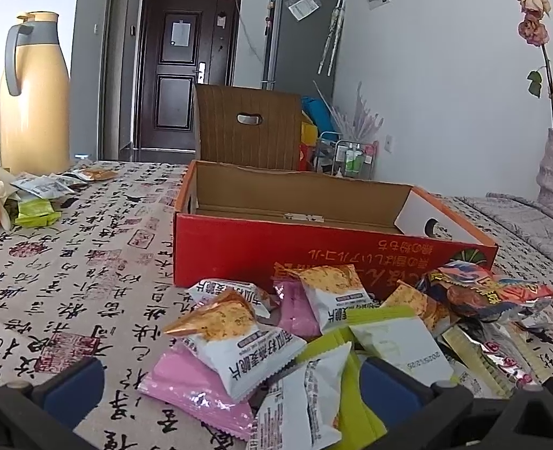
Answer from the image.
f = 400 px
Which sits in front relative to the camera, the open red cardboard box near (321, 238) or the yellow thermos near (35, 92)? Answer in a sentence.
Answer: The closer one is the open red cardboard box.
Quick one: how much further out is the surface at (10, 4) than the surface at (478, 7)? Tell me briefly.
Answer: Close to 83.7 cm.
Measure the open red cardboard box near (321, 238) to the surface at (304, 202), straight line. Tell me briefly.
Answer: Roughly 23.4 cm in a straight line.
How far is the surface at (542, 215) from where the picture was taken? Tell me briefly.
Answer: Looks like 81.9 cm.
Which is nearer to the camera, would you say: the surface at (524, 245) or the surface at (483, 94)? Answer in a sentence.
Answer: The surface at (524, 245) is in front.
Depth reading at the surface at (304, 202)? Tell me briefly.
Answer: Looks like 57.8 cm.
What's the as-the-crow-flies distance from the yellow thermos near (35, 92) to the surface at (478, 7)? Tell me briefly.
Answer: About 155.7 cm, straight-line.
